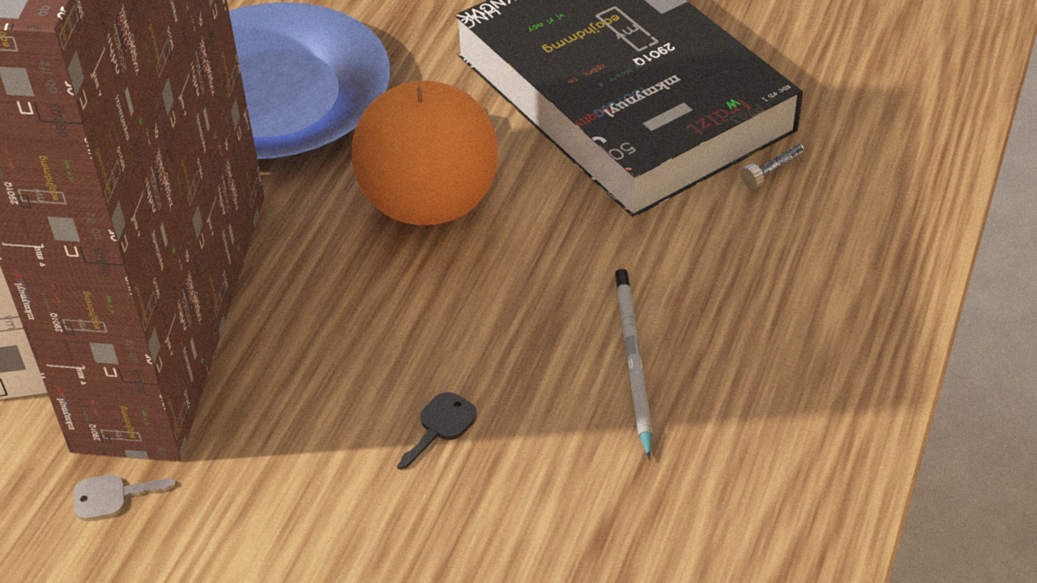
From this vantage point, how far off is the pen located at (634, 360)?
85.4 centimeters
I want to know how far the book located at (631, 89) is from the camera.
96.4 centimeters
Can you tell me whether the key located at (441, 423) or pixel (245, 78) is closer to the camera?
the key located at (441, 423)
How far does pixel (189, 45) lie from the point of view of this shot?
79.2 centimeters
